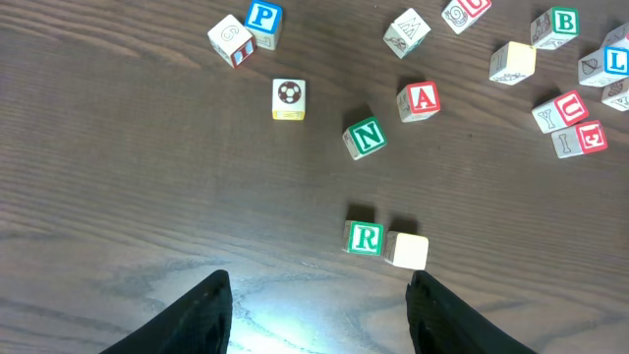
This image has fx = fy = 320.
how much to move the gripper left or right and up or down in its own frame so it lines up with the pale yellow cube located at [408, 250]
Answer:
Aligning the claw with the pale yellow cube located at [408, 250] in the gripper's own frame takes 8.2 cm to the right and 11.3 cm down.
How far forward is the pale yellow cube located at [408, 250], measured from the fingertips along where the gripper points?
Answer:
Around 15.8 cm forward.
